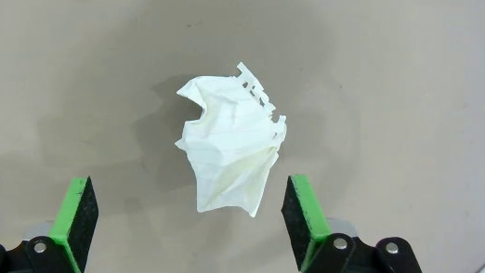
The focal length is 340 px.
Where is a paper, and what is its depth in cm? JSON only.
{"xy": [230, 145], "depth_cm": 13.9}
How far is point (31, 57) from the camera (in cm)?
15.7
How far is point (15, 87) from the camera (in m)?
0.16
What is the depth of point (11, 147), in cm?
17.2
